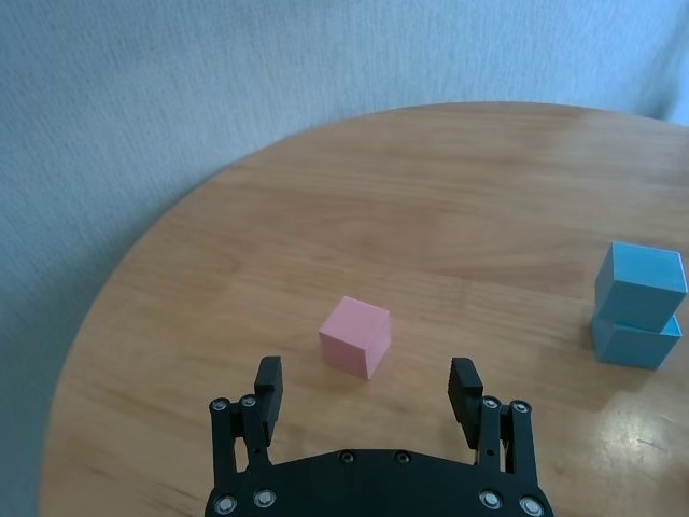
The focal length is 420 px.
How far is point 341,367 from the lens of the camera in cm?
24.9

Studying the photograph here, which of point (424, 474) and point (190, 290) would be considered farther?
point (190, 290)

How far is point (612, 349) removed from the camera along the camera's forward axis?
0.227 metres

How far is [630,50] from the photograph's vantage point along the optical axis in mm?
1018

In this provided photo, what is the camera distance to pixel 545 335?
0.829 ft

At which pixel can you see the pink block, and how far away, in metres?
(355, 337), 0.229 metres

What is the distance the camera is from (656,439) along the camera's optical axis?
0.663 feet

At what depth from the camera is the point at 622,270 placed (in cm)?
20.5

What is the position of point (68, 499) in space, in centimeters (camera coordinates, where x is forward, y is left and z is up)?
(21.0, 13.6, -11.8)

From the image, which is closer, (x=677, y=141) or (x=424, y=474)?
(x=424, y=474)

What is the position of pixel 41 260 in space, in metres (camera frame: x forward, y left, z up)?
(0.377, 0.268, 0.002)

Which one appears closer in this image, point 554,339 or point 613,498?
point 613,498

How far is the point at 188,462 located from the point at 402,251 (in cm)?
19.9

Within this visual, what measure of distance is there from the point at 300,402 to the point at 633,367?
0.608 ft

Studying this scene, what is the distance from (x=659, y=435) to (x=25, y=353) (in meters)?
0.500

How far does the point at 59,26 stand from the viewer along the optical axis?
1.025 feet

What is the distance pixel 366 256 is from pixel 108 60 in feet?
0.868

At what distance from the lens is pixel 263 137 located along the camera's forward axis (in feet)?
1.541
